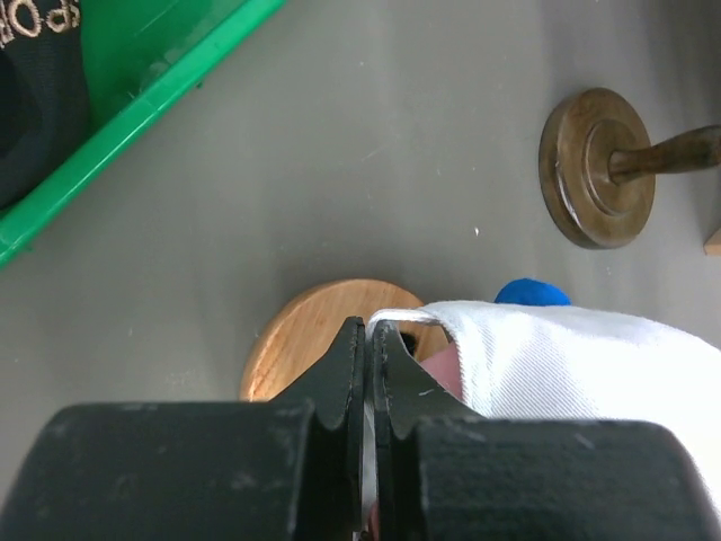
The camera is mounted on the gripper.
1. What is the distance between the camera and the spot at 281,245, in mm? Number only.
284
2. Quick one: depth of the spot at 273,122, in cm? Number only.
28.2
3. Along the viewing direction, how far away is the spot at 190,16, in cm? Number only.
25.7
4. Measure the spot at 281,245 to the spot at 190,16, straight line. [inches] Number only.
5.7
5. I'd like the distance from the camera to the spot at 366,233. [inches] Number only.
12.4
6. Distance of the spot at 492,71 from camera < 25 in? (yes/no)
yes
